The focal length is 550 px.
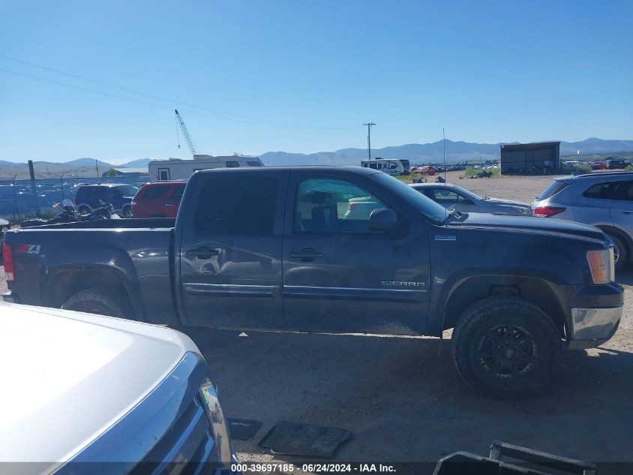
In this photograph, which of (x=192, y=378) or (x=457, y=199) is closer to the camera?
(x=192, y=378)

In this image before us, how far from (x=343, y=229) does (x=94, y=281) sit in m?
2.66

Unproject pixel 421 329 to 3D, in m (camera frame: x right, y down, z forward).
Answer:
(0.90, 0.78, 4.72)

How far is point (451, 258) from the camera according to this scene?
459 cm

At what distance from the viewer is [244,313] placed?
5090 mm

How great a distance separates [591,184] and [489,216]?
4.87 metres

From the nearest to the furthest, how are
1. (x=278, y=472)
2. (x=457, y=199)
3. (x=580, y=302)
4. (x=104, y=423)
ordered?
(x=104, y=423) → (x=278, y=472) → (x=580, y=302) → (x=457, y=199)

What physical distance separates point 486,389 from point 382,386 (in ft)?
2.98

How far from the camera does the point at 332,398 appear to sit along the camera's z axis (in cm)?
475

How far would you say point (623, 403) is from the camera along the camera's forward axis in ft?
14.6

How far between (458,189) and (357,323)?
30.3 ft

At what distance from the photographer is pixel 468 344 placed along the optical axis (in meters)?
4.57

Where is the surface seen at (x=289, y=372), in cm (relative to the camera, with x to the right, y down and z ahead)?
(-26, 132, 538)

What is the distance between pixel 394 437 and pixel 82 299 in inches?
132

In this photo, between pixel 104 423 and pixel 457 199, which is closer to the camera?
pixel 104 423

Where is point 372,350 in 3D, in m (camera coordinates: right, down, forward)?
(0.60, 1.21, 5.88)

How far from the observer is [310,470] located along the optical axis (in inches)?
145

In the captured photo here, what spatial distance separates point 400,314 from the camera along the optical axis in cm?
472

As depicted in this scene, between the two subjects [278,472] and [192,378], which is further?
[278,472]

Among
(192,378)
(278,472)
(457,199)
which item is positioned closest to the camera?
(192,378)

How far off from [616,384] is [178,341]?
3.99m

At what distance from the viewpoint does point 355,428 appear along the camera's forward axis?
4199mm

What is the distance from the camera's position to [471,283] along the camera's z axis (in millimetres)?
4749
